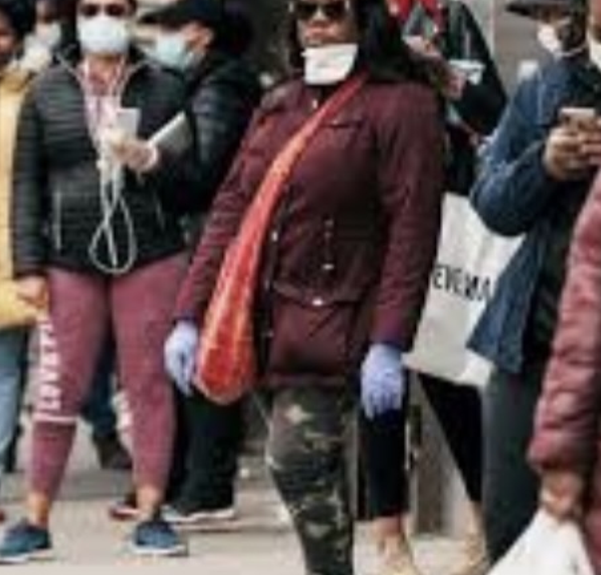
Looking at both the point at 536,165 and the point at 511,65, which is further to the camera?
the point at 511,65

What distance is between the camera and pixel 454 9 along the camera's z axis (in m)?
13.7

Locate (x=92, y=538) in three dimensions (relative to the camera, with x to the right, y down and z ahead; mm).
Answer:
(-650, 785, 16116)

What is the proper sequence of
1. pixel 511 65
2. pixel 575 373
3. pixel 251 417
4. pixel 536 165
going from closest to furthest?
pixel 575 373 → pixel 536 165 → pixel 511 65 → pixel 251 417

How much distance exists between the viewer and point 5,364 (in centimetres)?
1675

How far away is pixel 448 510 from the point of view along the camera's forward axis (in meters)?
15.5

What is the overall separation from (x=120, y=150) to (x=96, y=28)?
0.48 metres

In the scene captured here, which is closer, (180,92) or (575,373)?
(575,373)

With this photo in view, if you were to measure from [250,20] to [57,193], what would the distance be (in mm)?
2085

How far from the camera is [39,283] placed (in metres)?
15.1

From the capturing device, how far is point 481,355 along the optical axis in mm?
10512

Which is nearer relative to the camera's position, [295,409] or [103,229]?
[295,409]

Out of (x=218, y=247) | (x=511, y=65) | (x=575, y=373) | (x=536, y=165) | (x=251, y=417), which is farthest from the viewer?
(x=251, y=417)

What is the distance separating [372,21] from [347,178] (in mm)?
411

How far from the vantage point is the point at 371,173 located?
12.0m

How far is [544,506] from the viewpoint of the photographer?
8.84 metres

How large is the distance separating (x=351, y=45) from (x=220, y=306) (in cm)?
68

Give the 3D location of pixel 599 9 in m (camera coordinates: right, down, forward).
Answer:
(0.56, -0.52, 9.71)

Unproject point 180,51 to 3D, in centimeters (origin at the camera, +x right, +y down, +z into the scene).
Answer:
(-38, -75, 1641)

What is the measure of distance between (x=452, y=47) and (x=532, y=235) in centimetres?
314

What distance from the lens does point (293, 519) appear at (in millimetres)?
12081

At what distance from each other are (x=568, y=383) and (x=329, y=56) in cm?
356

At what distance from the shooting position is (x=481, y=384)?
1314cm
